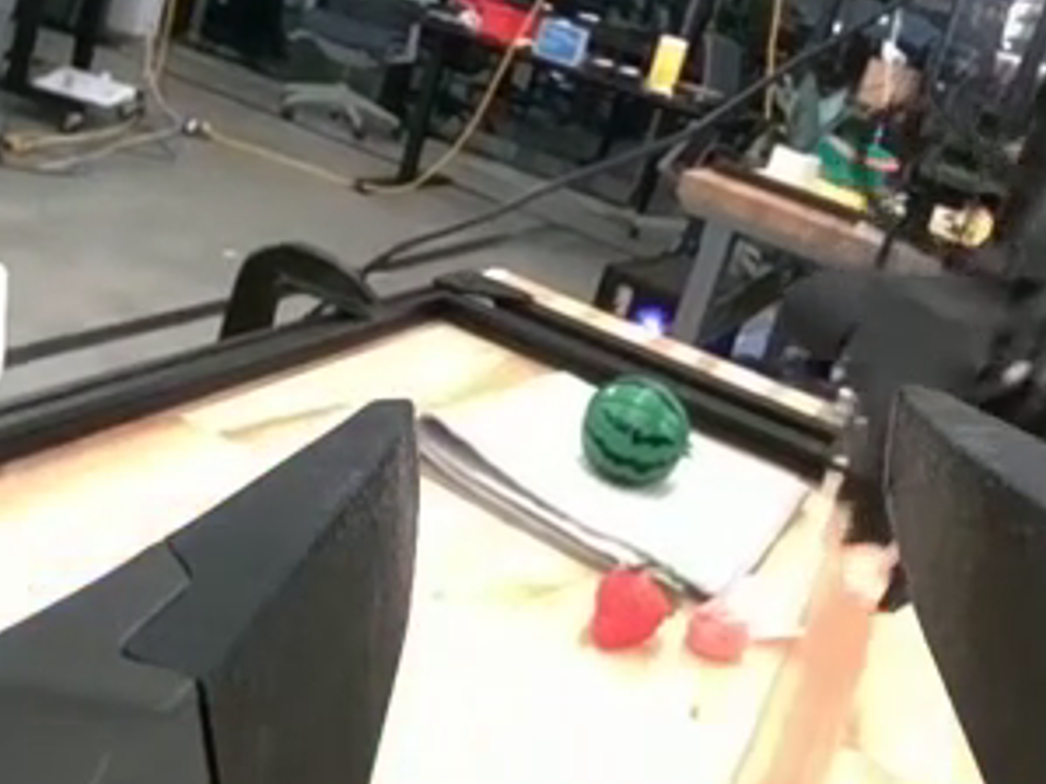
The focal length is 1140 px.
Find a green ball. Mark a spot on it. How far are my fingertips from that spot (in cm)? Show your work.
Where the fingertips would meet: at (648, 444), depth ≈ 11.0 cm
Green ball: at (638, 414), depth ≈ 62.9 cm
Forward = object depth - fingertip depth = 62.9 - 11.0 = 51.9 cm
Right of the fingertips ≈ 4.3 cm
Down from the fingertips ≈ 7.5 cm
Straight-line distance = √(forward² + right² + down²) = √(51.9² + 4.3² + 7.5²) = 52.6 cm
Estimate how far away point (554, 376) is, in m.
0.760
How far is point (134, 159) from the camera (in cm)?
414.6
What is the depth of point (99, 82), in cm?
413.7
